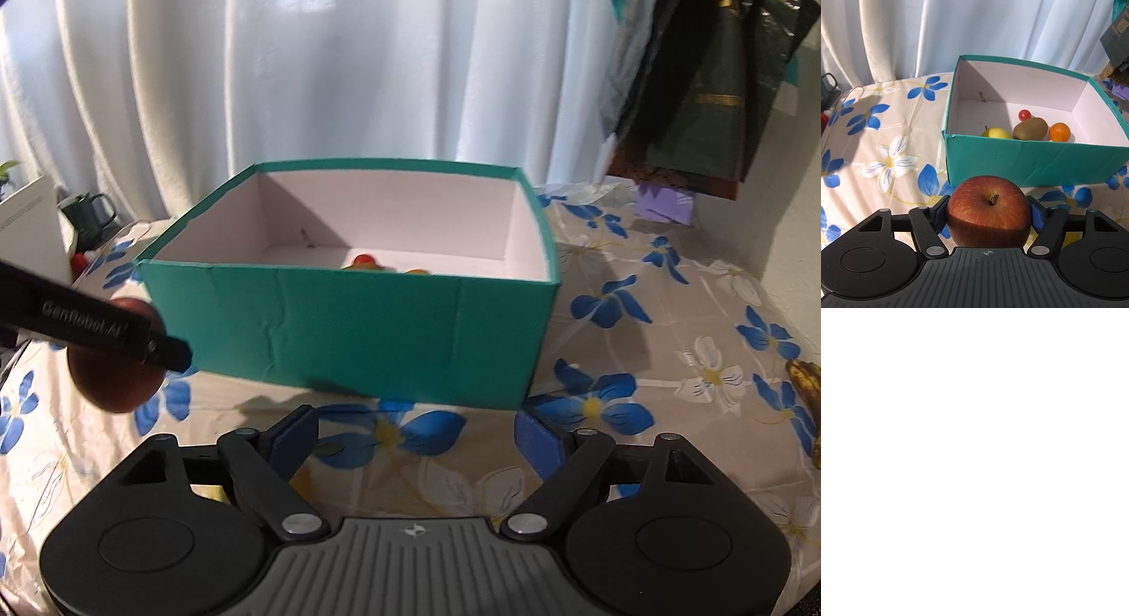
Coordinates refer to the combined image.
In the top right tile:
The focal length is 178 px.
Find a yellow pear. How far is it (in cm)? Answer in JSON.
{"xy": [997, 133], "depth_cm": 24.5}
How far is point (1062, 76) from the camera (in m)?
0.321
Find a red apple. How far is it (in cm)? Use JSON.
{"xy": [988, 208], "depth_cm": 10.0}
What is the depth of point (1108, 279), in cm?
3.8
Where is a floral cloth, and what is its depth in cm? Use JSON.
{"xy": [881, 133], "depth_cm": 28.9}
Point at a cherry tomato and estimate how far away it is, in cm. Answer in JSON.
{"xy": [1024, 115], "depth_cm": 33.2}
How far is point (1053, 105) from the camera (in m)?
0.385
